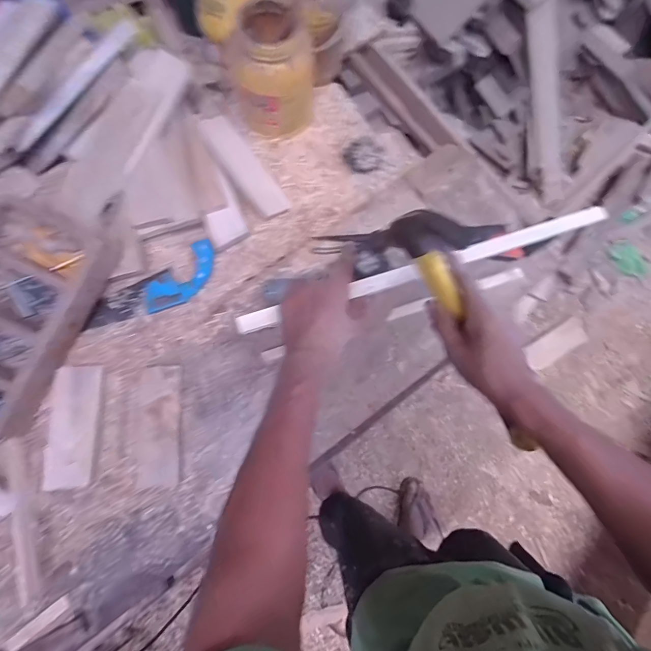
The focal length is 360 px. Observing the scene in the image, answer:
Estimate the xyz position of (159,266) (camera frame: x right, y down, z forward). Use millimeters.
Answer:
(-327, -117, 717)

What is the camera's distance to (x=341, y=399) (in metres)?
0.672

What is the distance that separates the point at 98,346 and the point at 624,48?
1929 mm

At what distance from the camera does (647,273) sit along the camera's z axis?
1533 mm

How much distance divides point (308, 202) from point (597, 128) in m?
1.518

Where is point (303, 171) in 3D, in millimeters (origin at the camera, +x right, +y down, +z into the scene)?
(-47, -339, 799)

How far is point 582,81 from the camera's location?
165.5 cm

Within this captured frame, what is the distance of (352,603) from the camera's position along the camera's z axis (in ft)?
2.025

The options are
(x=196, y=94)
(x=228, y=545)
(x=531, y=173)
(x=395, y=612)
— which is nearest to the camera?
(x=228, y=545)

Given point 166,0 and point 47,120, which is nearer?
point 47,120

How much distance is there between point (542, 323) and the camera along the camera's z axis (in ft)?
4.771

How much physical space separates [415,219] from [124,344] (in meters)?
0.582

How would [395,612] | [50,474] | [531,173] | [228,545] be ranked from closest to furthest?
[228,545] → [395,612] → [50,474] → [531,173]

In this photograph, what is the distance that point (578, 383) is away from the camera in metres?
1.455

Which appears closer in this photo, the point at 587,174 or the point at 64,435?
the point at 64,435

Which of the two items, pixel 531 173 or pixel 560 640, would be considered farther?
pixel 531 173

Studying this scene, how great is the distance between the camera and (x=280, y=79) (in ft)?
2.111

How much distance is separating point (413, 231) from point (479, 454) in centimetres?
126.3

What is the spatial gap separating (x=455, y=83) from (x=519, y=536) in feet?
5.604

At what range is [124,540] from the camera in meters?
0.617

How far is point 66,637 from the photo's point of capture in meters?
0.559

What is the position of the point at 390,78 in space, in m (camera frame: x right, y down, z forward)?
(0.163, -0.616, 0.906)

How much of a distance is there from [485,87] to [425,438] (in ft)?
4.377
